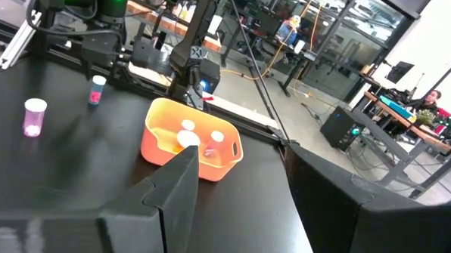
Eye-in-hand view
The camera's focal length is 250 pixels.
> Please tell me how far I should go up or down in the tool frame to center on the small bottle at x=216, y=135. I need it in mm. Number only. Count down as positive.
173
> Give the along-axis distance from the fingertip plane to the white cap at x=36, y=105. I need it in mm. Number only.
264
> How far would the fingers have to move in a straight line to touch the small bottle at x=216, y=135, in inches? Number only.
16.7
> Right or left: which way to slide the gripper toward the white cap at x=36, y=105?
left
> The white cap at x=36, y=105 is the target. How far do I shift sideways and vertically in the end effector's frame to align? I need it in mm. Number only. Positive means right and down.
[-304, 63]
